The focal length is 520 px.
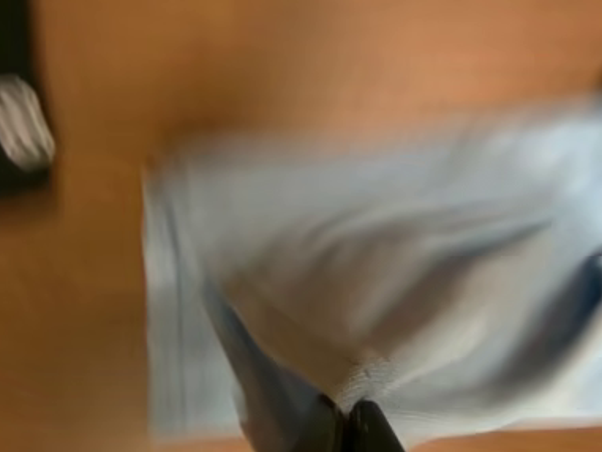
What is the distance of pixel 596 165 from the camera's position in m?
0.255

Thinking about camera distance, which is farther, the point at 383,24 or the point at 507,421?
the point at 507,421

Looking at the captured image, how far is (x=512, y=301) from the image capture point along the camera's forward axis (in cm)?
26.2

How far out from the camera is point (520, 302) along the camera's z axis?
0.860 ft

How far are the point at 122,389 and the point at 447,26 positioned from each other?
0.241 meters

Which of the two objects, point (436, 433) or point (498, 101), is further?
point (436, 433)

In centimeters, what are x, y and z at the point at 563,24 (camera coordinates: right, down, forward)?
(13.3, -10.2, 25.0)

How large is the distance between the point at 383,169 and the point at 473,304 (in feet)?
0.283

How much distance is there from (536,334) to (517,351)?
0.014 meters

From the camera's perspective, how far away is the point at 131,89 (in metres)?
0.246

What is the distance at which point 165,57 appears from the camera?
24.5 cm

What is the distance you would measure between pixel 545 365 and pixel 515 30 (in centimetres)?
17.5

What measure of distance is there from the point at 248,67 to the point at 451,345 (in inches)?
6.88

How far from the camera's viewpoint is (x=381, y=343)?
268 millimetres

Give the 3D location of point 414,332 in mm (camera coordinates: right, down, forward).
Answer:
(61, 57, 267)

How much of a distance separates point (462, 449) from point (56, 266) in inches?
9.09

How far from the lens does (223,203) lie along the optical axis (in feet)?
0.831

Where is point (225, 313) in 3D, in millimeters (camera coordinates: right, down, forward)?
(-37, 44, 260)

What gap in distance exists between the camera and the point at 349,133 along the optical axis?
0.252 m

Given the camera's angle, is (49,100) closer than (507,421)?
Yes

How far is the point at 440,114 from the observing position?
0.828 feet
